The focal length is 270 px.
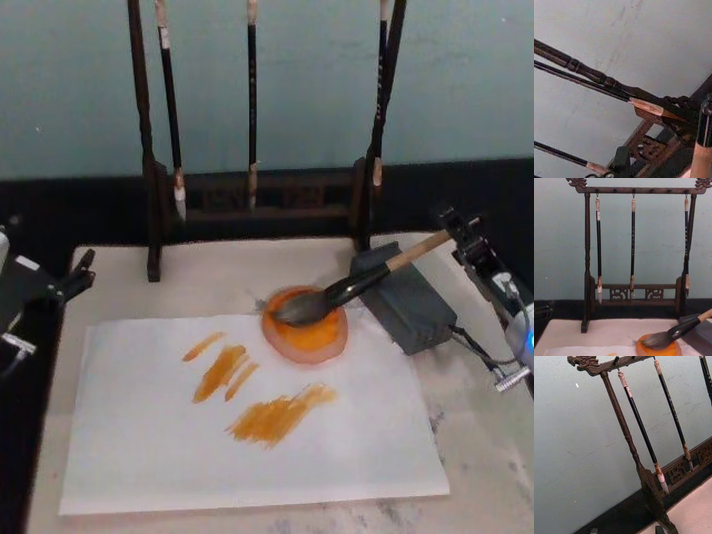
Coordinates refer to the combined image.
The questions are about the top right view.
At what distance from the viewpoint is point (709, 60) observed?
1.411 ft

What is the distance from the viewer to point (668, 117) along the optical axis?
28.3 cm

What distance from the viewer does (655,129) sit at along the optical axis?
0.56 meters

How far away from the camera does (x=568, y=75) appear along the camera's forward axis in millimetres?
274

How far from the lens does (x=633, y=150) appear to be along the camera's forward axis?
0.35 meters

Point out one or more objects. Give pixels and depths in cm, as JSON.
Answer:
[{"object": "shaft", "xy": [696, 168], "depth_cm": 19.1}]

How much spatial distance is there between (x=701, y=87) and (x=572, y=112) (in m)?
0.27

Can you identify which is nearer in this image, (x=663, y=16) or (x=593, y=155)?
(x=663, y=16)

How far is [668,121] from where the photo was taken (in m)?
0.28

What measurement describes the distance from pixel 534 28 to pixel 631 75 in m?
0.18

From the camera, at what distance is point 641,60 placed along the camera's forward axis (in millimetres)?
455

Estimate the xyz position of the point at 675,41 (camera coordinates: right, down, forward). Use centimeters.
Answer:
(8.5, -7.7, 41.9)

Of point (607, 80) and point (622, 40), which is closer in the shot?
point (607, 80)

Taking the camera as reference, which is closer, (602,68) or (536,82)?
(602,68)

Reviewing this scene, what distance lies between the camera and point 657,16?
39.7cm

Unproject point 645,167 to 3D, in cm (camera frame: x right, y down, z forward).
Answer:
(3.3, 10.9, 37.5)

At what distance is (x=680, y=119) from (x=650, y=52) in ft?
0.60

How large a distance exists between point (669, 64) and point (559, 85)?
215 mm
